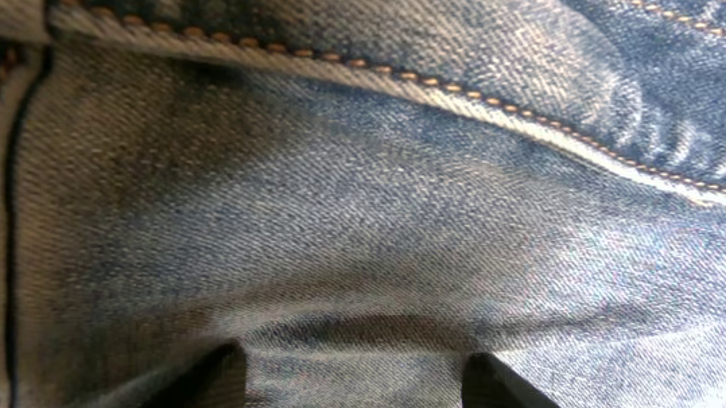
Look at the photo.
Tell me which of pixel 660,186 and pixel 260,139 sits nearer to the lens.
Comparing pixel 660,186 with pixel 260,139, the nearer to the camera is pixel 260,139.
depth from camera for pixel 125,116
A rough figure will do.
The z-distance from the camera to pixel 125,116 is 69 mm.
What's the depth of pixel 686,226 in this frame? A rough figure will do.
The picture puts pixel 686,226 at a depth of 105 mm.
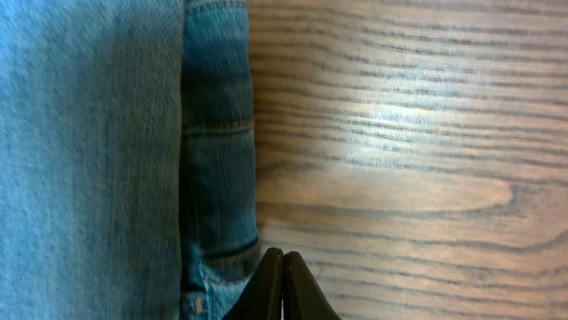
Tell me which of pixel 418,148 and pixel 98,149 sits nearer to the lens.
Comparing pixel 418,148 with pixel 98,149, the nearer to the camera is pixel 98,149.
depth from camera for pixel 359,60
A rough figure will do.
The z-distance from the camera to pixel 359,60 is 103 mm.
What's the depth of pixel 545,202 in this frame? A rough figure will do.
The picture puts pixel 545,202 at a depth of 105 mm.
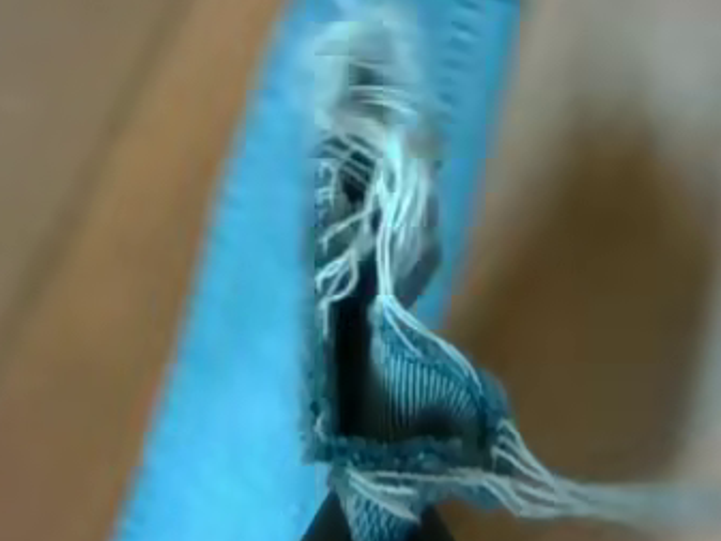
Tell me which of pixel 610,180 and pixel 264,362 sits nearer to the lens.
Comparing pixel 610,180 with pixel 264,362, the nearer to the camera is pixel 610,180.
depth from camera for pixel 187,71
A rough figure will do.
The z-distance from the camera to pixel 187,71 is 435 mm.
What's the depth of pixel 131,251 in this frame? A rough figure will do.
The picture puts pixel 131,251 at a depth of 487 mm.
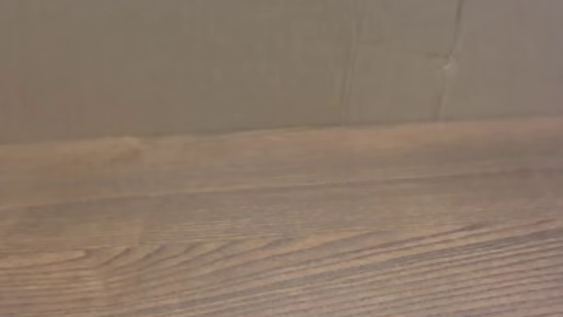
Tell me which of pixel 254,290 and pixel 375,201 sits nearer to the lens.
Comparing pixel 254,290 with pixel 375,201, the nearer to the camera is pixel 254,290.
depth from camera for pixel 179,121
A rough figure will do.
The z-distance from the camera to pixel 179,121 is 604 mm.
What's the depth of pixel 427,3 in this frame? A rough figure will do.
The picture puts pixel 427,3 at a depth of 609 mm.
